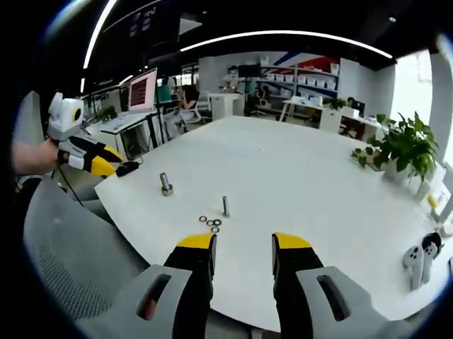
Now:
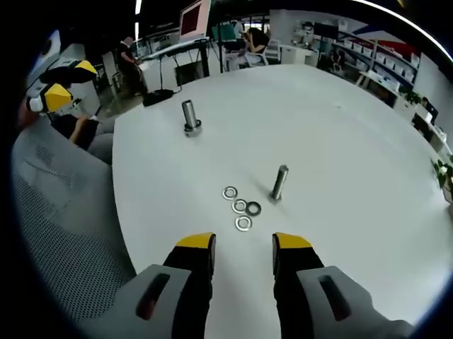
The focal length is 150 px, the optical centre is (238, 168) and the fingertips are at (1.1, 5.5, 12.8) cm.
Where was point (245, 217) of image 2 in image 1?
[214, 227]
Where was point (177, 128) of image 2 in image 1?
[155, 191]
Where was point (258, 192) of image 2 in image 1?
[217, 214]
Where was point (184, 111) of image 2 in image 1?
[161, 180]
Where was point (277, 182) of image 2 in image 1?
[224, 206]
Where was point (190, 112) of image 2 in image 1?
[165, 180]
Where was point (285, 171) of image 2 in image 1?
[226, 198]
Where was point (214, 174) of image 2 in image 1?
[188, 211]
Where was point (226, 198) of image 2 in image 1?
[201, 221]
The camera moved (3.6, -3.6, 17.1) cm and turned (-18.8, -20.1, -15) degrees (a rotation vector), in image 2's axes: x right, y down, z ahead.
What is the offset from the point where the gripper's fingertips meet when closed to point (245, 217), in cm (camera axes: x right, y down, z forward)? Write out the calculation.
In image 1: (214, 227)
Lens distortion: too large to triangulate
Depth ~ 16.7 cm
Right of the camera ~ 0.8 cm
Down from the camera ~ 5.7 cm
From the fingertips = (right, down, depth) - fingertips = (0.8, 5.7, 16.7) - (1.1, 5.5, 12.8) = (-0.3, 0.2, 3.9) cm
Would closing now pinch that exact spot? no
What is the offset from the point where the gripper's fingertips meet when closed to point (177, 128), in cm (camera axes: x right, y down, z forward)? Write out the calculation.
In image 1: (155, 191)
Lens distortion: too large to triangulate
Depth ~ 29.0 cm
Right of the camera ~ -12.9 cm
Down from the camera ~ -8.6 cm
From the fingertips = (right, down, depth) - fingertips = (-12.9, -8.6, 29.0) - (1.1, 5.5, 12.8) = (-14.0, -14.1, 16.2) cm
Would closing now pinch that exact spot? no
